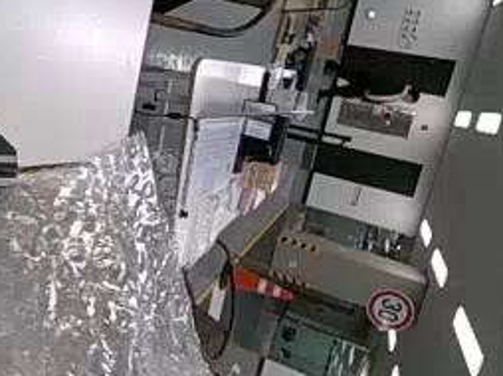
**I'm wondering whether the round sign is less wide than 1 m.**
Yes

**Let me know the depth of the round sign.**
It's about 4.47 m away.

